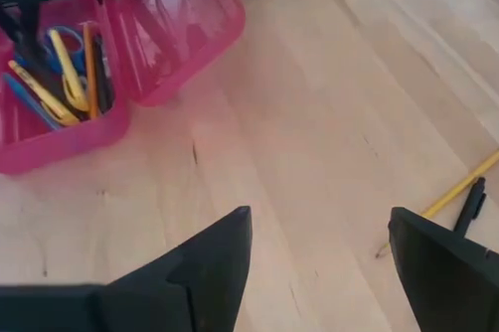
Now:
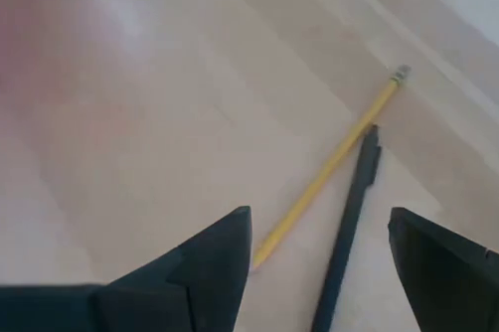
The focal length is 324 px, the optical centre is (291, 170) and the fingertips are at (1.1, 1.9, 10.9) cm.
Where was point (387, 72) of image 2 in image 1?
[496, 144]
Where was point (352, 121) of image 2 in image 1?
[464, 172]
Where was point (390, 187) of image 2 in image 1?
[489, 224]
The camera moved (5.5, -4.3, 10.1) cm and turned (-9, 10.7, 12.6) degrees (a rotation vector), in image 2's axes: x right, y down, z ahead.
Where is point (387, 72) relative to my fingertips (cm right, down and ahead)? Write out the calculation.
Match in image 1: (496, 144)
Lens distortion: small, but there's too little parallax to triangulate reliably
Estimated depth: about 24.2 cm
Right of the camera = (x - centre x) * depth / focal length = (387 - 291) * 24.2 / 324 = 7.2 cm
Down from the camera = (y - centre y) * depth / focal length = (72 - 170) * 24.2 / 324 = -7.3 cm
From the fingertips = (right, down, depth) - fingertips = (7.2, -7.3, 24.2) - (1.1, 1.9, 10.9) = (6.1, -9.2, 13.3) cm
Would closing now pinch that exact spot? no
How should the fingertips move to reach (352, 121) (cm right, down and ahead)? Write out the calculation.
Match in image 1: (464, 172)
Lens distortion: small
Corrected for the turn = (464, 172) rotated by (9, -10.7, -12.6) degrees = (387, 93)
Shift in x = 387 - 352 = 35 px
Pixels from centre = 387 - 291 = 96 px
Depth = (focal length * move right - pixels from centre * move ahead) / shift = (324 * 5.5 - 96 * 10.1) / 35 = (1782 - 969.6) / 35 = 812.4 / 35 = 23.2 cm
Right of the camera = (x - centre x) * depth / focal length = (352 - 291) * 23.2 / 324 = 4.4 cm
Down from the camera = (y - centre y) * depth / focal length = (121 - 170) * 23.2 / 324 = -3.5 cm
From the fingertips = (right, down, depth) - fingertips = (4.4, -3.5, 23.2) - (1.1, 1.9, 10.9) = (3.3, -5.4, 12.3) cm
Would closing now pinch that exact spot? no
